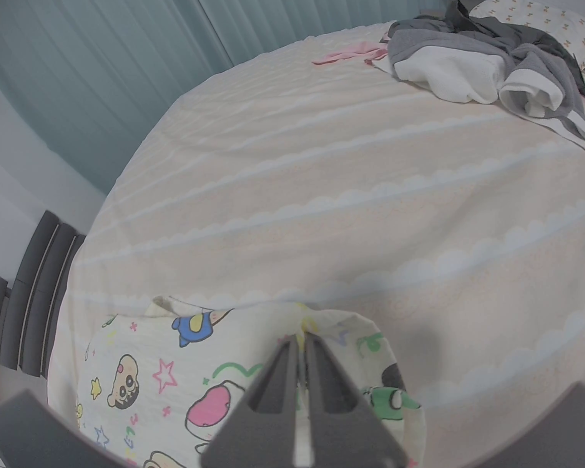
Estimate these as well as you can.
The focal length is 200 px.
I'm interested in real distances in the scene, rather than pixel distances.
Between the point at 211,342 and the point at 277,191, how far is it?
14.8 cm
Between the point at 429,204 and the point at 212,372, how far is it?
18.4 cm
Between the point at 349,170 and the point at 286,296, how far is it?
12.8 cm
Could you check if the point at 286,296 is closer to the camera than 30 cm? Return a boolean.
True
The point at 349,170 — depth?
18.2 cm
